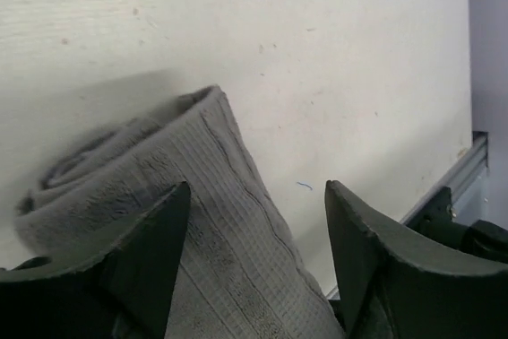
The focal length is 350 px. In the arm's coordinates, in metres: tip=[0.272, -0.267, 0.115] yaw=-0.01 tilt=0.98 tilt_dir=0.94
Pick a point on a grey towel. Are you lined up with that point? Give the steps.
Grey towel: pixel (245, 284)
Where the gripper would land if it went straight down: (219, 171)
Offset right in the picture ≈ 0.008 m
Offset up in the picture ≈ -0.056 m
Picture right, in the arm's axes = (cos(yaw), sin(yaw)) = (cos(-0.01), sin(-0.01)) = (1.000, -0.010)
Picture up, in the arm's axes = (-sin(yaw), cos(yaw)) = (0.010, 1.000)
Move = offset right * picture right + offset up * picture up = 0.008 * (1.000, -0.010) + (-0.056) * (0.010, 1.000) = (0.007, -0.056) m
New position = tip + move = (0.272, -0.267) + (0.007, -0.056) = (0.279, -0.323) m
Length of the move = sqrt(0.007^2 + (-0.056)^2) = 0.056 m
Lined up (within 0.02 m)? 0.056 >= 0.02, so no
